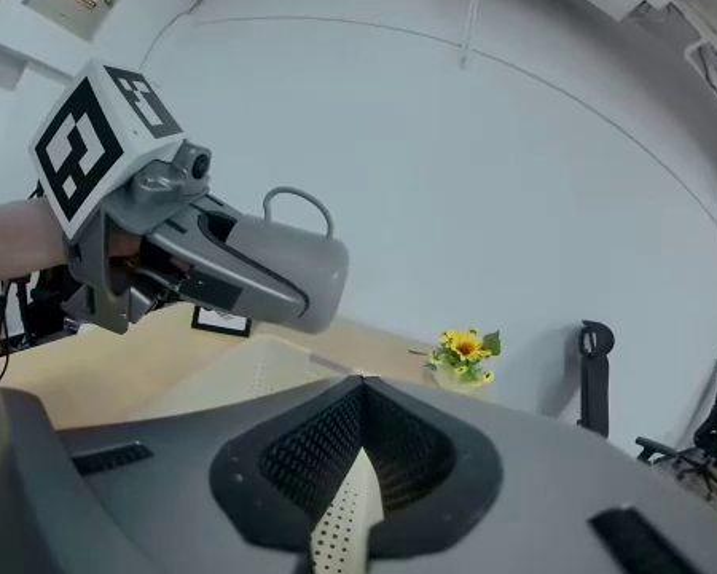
depth diff the point at <335, 338> - the point at <279, 375>:
42.0 cm
the point at <207, 101>–the point at <386, 40> distance:
97.2 cm
the point at <386, 40> compared to the point at <207, 101>, nearer:
The point at <386, 40>
